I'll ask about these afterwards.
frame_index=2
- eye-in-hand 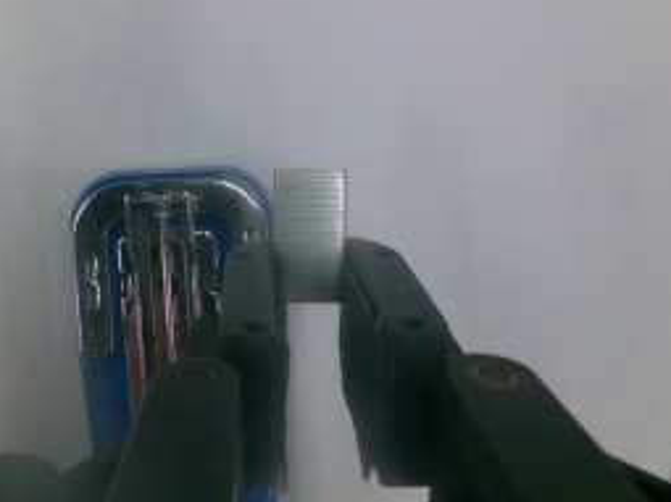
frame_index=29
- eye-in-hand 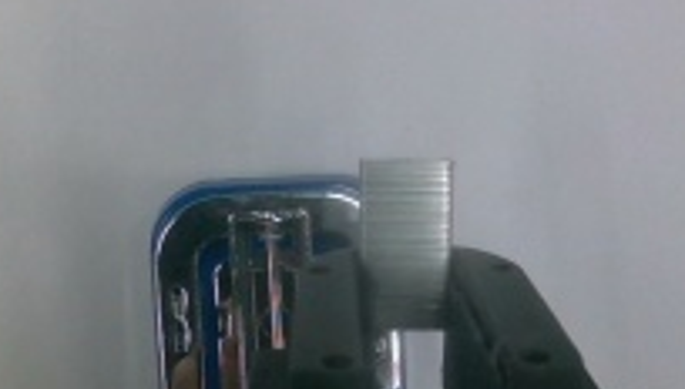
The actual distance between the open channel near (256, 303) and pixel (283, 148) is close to 41mm.
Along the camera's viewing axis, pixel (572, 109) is 183mm out.
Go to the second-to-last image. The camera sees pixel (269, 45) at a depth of 170mm.
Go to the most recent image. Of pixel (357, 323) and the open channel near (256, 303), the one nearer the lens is pixel (357, 323).
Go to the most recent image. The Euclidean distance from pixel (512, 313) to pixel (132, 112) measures 119mm.
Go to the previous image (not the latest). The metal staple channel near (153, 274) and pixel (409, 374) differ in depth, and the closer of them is pixel (409, 374).
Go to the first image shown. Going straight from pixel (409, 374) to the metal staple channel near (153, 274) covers 89mm.
